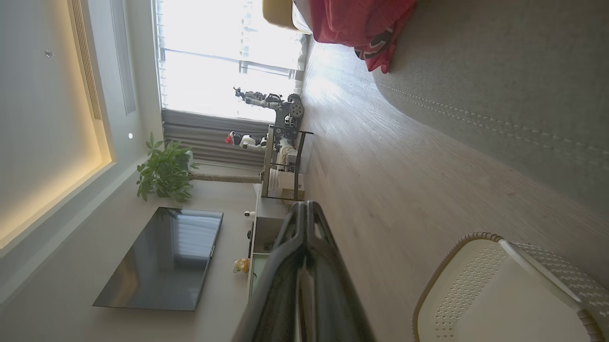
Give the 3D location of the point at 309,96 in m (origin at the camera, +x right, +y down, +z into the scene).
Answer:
(0.076, -0.926, 2.945)

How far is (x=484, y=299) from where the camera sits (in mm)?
423

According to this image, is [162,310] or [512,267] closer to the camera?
[512,267]

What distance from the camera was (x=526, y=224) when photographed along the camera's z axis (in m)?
0.432

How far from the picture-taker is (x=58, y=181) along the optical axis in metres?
2.600

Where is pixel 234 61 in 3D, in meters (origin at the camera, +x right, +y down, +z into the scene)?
(-1.060, -1.703, 3.641)

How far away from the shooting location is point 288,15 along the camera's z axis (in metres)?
2.484

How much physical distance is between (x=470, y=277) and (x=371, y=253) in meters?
0.640

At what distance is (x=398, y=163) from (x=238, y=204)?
259.7 cm

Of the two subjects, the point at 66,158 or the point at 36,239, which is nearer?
the point at 36,239

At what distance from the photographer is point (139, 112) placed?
3.856m

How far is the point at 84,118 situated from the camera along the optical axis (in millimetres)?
2895

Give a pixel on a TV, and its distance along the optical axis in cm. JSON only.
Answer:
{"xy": [166, 257], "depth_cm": 233.8}

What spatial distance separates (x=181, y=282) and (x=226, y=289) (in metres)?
0.414

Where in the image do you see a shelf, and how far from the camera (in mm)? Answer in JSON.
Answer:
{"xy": [283, 156], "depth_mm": 3218}

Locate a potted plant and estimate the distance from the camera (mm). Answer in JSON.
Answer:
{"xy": [164, 173], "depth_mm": 3485}

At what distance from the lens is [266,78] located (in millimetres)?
3753

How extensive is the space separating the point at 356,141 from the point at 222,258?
1.862 metres

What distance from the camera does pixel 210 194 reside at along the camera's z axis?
3.339 metres

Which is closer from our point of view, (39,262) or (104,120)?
(39,262)
